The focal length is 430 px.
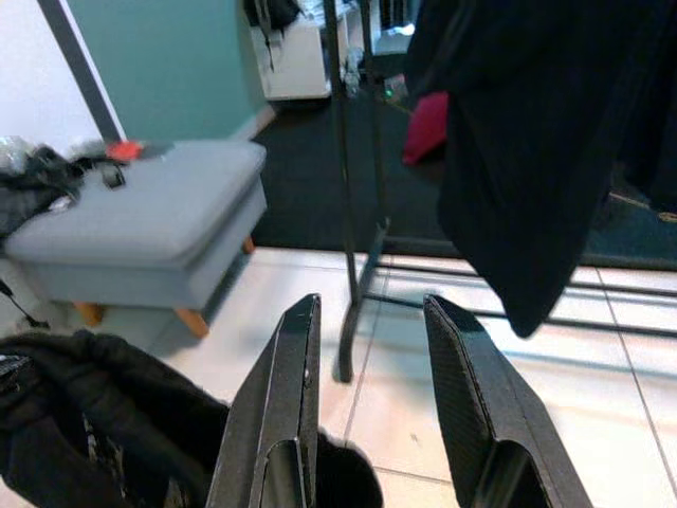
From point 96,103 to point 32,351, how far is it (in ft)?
4.336

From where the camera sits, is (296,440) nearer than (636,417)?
Yes

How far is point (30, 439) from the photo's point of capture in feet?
0.770

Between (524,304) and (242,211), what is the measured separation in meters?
0.741

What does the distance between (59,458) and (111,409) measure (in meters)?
0.034

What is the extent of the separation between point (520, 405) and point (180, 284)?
3.121 feet

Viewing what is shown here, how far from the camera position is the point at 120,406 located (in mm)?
260

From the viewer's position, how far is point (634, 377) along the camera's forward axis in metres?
0.902

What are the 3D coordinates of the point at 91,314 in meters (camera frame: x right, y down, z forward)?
(-0.692, 0.183, 1.201)

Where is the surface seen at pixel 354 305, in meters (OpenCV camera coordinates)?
(0.039, 0.125, 0.963)

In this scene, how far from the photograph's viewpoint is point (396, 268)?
125.4 cm

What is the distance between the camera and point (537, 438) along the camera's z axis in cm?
6.8

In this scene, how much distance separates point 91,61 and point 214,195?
0.697 metres

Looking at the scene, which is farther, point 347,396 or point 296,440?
point 347,396

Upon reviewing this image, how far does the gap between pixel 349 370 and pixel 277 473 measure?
93.1cm

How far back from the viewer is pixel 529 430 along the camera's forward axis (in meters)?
0.069

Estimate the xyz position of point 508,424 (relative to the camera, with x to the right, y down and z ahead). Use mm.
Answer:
(28, 28, 69)

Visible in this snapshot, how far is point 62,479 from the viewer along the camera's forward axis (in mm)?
237

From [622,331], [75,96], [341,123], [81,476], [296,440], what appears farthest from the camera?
[75,96]

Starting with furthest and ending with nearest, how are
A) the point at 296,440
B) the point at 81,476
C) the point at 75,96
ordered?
the point at 75,96, the point at 81,476, the point at 296,440

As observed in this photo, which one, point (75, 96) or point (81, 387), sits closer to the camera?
point (81, 387)

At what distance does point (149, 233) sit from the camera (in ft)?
2.907

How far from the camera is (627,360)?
93.4cm
